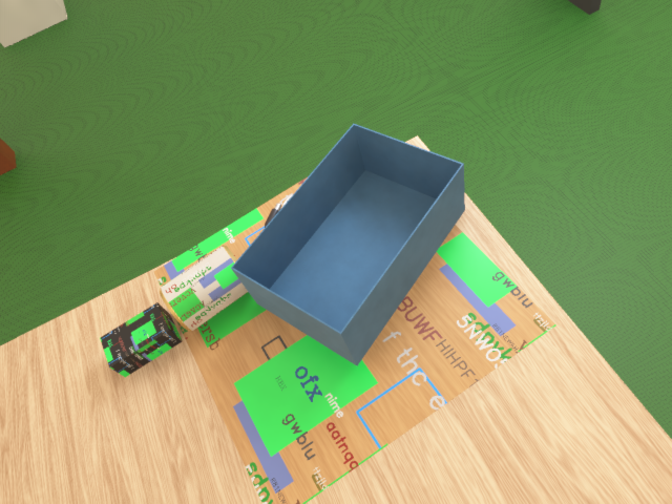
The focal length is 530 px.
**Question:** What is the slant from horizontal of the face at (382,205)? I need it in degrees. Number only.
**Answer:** 0

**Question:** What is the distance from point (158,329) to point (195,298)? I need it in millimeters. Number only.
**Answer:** 72

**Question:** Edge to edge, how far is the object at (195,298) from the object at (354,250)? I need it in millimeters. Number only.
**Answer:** 5

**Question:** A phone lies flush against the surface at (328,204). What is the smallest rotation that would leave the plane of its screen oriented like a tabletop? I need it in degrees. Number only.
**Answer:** 90

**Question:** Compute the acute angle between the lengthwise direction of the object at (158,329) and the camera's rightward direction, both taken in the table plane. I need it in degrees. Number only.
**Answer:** 31

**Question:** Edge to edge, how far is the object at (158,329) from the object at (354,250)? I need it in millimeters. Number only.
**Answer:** 116

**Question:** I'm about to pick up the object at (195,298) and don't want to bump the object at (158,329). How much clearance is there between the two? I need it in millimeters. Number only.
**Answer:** 13

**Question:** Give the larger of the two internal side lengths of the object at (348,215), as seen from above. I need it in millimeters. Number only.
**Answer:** 270

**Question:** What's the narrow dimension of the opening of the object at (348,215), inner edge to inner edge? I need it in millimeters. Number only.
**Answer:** 172

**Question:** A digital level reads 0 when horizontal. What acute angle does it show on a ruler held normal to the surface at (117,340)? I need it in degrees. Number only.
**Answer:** 90

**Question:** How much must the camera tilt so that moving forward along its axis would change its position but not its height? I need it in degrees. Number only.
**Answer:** 55

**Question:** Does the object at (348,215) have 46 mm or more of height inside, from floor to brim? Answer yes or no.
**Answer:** yes

